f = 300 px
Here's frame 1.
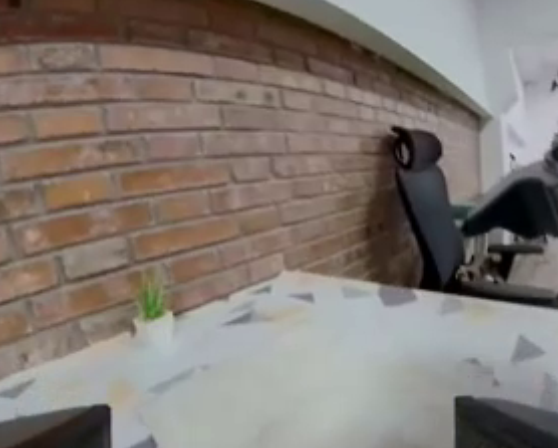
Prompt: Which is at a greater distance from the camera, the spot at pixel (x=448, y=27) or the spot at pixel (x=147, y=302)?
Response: The farther one is the spot at pixel (x=448, y=27).

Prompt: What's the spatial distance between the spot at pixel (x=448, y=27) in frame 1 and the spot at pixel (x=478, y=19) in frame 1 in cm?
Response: Around 121.8 centimetres.

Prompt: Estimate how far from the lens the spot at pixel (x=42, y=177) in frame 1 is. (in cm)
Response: I'd estimate 40.5 centimetres.

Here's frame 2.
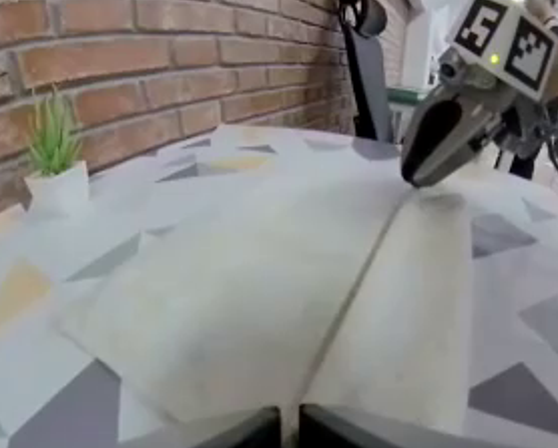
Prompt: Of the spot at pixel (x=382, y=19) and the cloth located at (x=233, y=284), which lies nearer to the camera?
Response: The cloth located at (x=233, y=284), I think.

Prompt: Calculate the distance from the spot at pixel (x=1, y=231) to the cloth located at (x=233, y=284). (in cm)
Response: Best guess: 27.6 centimetres.

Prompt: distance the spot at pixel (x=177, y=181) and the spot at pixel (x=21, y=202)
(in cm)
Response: It comes to 19.4 centimetres.

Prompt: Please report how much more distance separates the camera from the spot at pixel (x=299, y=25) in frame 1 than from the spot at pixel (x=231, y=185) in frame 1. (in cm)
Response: Approximately 15.4 centimetres.

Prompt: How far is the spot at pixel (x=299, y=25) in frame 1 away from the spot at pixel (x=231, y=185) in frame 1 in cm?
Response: Looks like 54.3 centimetres.

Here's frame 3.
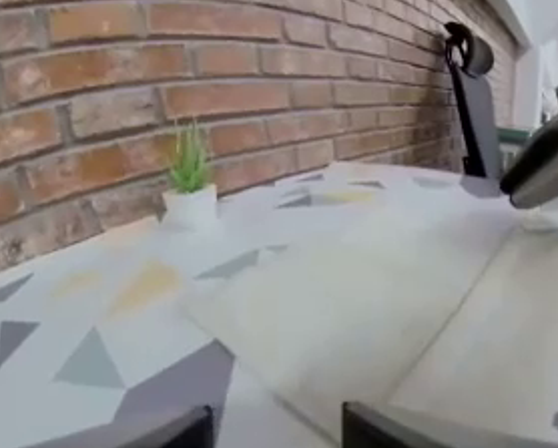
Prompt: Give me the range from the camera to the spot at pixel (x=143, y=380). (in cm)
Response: About 14.9 centimetres from the camera.

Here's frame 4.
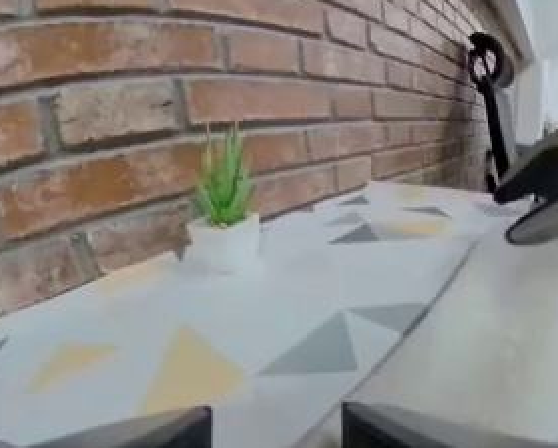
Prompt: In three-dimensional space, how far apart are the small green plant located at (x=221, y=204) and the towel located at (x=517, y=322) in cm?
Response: Roughly 24.9 centimetres in a straight line.

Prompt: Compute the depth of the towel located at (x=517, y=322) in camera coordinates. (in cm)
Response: 16.5 centimetres, roughly.

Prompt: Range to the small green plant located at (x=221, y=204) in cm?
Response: I'd say 26.7 centimetres.

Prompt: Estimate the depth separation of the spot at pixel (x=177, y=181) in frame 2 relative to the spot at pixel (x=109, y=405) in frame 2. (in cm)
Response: That's about 24.4 centimetres.

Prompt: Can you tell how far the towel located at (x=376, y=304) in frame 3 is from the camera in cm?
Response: 19.7 centimetres or so.

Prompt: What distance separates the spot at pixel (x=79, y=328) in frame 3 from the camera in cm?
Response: Maybe 19.9 centimetres.

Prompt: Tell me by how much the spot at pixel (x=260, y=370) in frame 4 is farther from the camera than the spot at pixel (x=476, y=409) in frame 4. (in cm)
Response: The spot at pixel (x=260, y=370) in frame 4 is 4.3 centimetres farther back.

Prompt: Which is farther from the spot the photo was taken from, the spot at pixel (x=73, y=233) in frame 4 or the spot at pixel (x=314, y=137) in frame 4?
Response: The farther one is the spot at pixel (x=314, y=137) in frame 4.

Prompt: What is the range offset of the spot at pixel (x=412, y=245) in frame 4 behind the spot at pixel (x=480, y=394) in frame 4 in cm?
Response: by 17.8 centimetres

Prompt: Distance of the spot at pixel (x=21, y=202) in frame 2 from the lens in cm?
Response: I'd say 29.8 centimetres.

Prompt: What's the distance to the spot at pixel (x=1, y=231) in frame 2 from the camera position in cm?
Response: Roughly 25.6 centimetres from the viewpoint.

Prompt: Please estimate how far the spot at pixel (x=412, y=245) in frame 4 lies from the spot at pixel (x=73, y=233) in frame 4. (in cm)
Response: Somewhere around 32.5 centimetres.

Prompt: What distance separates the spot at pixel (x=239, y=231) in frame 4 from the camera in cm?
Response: Roughly 26.1 centimetres.

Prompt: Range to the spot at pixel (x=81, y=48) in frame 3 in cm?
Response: It's about 30.2 centimetres away.

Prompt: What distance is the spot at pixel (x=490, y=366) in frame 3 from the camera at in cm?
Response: Somewhere near 13.2 centimetres.

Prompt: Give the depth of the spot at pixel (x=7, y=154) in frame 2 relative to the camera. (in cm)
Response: That's 27.3 centimetres.

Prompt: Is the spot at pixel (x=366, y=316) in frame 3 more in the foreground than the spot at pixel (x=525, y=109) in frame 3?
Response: Yes.

